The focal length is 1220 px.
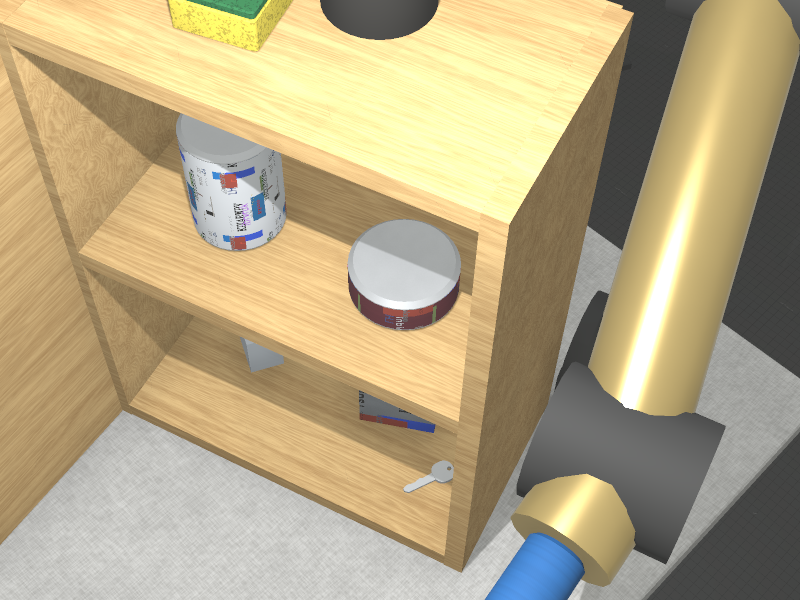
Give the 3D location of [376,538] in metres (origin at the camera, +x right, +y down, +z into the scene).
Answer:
(-0.021, 0.213, 1.088)

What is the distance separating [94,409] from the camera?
43.68 inches

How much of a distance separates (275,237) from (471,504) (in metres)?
0.26

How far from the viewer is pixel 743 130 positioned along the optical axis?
2.469ft

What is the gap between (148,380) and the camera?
45.67 inches

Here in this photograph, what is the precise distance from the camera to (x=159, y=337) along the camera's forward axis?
114.8cm

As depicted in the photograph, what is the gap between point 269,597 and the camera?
1.05 metres

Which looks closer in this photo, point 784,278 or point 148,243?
point 148,243

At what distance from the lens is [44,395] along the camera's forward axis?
102.4 cm

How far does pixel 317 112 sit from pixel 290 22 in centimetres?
8.0

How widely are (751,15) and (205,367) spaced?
62.6 centimetres

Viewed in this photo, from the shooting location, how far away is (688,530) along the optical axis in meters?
1.10

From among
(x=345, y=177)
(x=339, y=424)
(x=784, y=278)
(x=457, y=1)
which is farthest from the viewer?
(x=784, y=278)

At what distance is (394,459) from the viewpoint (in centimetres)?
111.5

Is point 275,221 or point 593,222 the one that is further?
point 593,222

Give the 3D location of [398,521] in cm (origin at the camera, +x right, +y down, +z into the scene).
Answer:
(-0.1, 19.6, 107.9)

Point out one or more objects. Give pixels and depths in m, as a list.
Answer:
- can (231, 186): 0.888 m

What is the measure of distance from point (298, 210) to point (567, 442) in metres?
0.35
